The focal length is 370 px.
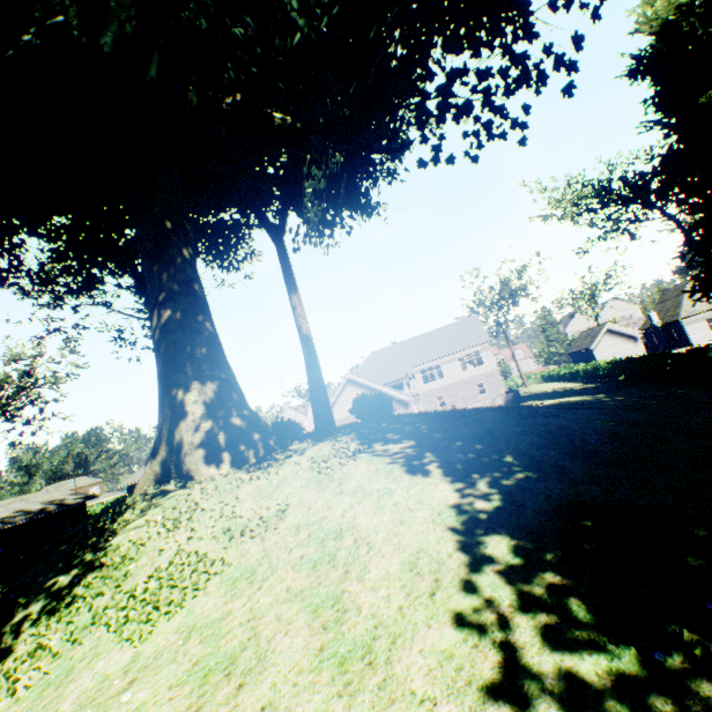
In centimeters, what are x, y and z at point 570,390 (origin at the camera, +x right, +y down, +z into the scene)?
(2127, 340, 3697)

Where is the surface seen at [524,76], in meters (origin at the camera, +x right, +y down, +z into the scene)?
(5.09, -8.45, 11.16)

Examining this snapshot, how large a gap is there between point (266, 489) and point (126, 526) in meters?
3.61

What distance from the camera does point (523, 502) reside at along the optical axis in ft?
19.2

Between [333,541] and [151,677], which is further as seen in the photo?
[333,541]

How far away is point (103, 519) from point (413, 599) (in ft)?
31.6

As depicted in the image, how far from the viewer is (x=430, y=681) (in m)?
3.14

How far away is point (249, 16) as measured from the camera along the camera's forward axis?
27.3ft

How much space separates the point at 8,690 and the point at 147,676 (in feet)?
7.80

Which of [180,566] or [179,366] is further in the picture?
[179,366]

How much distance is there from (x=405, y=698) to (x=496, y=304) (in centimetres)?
6527

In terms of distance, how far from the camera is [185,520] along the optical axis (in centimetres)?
783

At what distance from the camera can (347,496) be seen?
700cm

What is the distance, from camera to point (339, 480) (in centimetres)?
772

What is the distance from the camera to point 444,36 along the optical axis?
34.6 ft

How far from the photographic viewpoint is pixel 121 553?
7397 mm

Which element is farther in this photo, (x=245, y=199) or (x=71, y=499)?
(x=71, y=499)

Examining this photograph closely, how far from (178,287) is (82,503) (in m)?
35.7

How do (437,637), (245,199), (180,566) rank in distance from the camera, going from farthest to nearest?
(245,199) → (180,566) → (437,637)

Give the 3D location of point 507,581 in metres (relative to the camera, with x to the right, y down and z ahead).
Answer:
(1.67, 2.49, 4.11)

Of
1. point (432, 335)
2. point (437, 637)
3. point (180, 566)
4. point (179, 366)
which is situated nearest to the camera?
point (437, 637)

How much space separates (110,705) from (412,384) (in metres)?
44.7

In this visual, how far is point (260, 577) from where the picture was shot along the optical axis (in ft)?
17.6
